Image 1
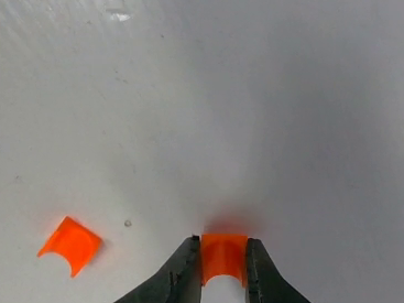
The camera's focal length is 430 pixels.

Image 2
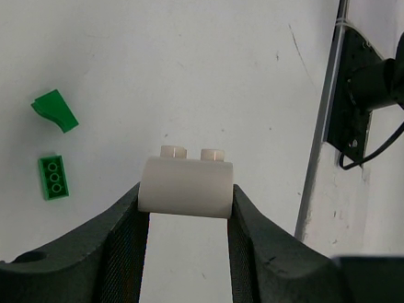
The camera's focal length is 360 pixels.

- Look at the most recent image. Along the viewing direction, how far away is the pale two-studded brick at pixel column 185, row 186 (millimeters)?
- roughly 122 mm
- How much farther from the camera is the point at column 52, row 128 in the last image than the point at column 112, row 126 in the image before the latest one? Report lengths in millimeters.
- 139 mm
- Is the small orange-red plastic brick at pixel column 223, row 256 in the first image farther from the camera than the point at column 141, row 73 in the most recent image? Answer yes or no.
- no
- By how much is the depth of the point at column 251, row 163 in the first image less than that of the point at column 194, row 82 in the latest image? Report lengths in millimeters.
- 227 mm
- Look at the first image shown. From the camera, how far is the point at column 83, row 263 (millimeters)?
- roughly 163 mm
